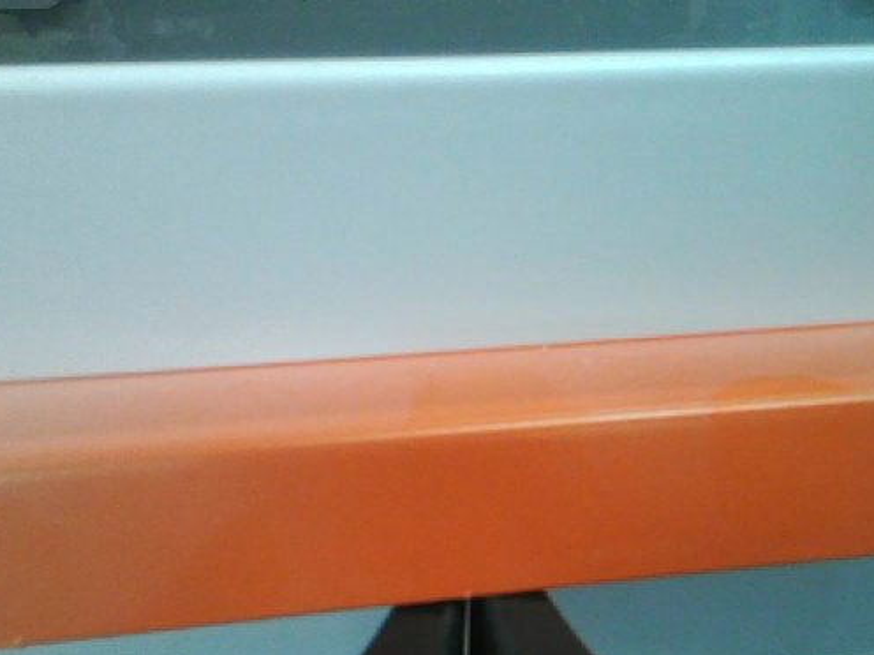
> Give the horizontal offset in the image from the fingertips to the orange bar. Round it.
Left 3 cm.
> In the gripper frame, how far must I translate up or down so I'm aligned with the orange bar? Round it.
Up 3 cm.
> Camera-to-orange bar range? Round it.
~9 cm.
